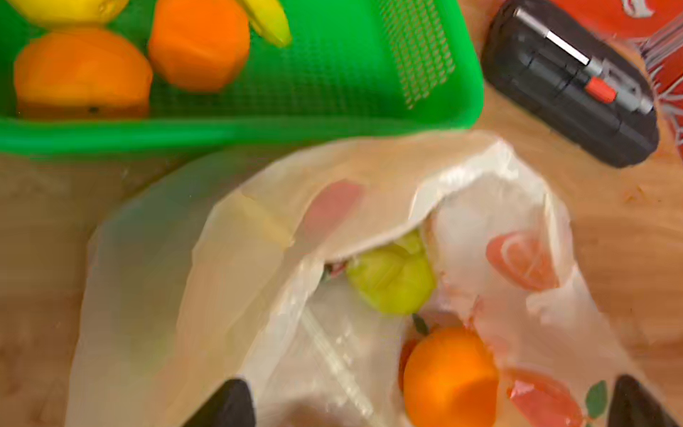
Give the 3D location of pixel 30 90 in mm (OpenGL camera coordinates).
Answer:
(-172, 69, -301)

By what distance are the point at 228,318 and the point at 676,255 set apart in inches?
23.89

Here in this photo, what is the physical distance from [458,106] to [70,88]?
27.3cm

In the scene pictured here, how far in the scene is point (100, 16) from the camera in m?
0.341

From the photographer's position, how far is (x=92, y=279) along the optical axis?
0.332 meters

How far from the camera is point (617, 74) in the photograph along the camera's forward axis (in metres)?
0.526

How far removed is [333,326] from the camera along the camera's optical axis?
38.5cm

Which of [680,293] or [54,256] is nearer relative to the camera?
[54,256]

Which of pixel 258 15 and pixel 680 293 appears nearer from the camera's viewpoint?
pixel 258 15

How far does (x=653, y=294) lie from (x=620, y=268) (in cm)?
5.4

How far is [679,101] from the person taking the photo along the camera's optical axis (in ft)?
2.450

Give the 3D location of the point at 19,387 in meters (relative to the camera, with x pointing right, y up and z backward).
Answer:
(-0.168, -0.083, -0.313)

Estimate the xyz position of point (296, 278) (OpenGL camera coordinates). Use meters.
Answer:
(-0.015, -0.021, -0.191)

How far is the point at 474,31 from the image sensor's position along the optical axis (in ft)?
1.879

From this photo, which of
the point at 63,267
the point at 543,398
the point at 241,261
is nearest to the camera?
the point at 241,261

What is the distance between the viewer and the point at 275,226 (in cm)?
22.5

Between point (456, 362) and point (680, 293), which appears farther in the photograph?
point (680, 293)

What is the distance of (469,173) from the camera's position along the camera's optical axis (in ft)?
0.641

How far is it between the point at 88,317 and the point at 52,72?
0.135 m

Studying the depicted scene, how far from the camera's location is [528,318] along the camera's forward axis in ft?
1.036

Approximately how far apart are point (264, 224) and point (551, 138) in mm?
456

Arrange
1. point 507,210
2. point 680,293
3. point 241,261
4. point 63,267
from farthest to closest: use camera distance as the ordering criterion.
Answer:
point 680,293
point 63,267
point 507,210
point 241,261

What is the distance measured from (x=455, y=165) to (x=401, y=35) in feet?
1.031
